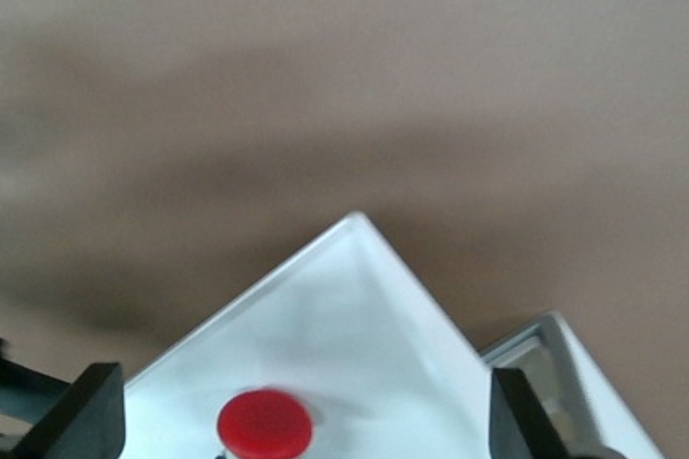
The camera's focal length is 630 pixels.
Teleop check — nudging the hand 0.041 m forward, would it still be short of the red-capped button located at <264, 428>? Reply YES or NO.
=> YES
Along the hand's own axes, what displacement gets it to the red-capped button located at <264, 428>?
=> 24 mm to the left, 59 mm down, 81 mm forward
